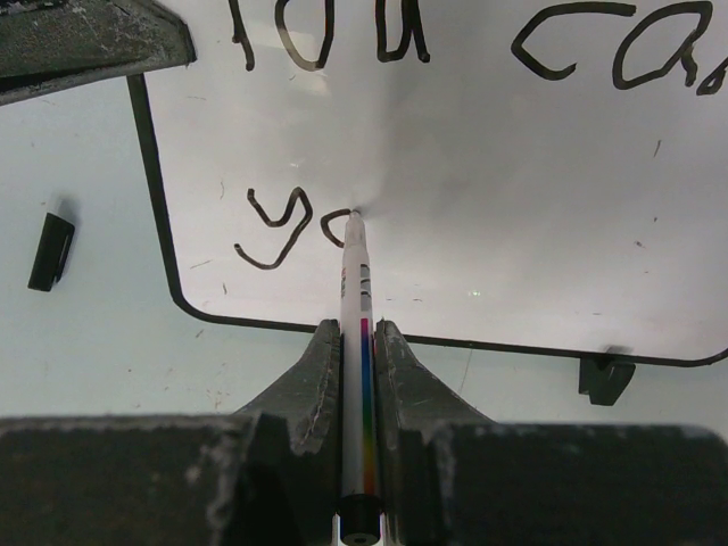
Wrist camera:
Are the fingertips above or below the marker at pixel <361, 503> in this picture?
above
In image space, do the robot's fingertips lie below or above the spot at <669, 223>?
below
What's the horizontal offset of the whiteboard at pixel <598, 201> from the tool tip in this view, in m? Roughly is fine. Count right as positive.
+0.09
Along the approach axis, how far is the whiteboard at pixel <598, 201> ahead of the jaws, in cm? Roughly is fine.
6
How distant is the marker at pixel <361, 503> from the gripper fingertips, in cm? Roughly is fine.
7
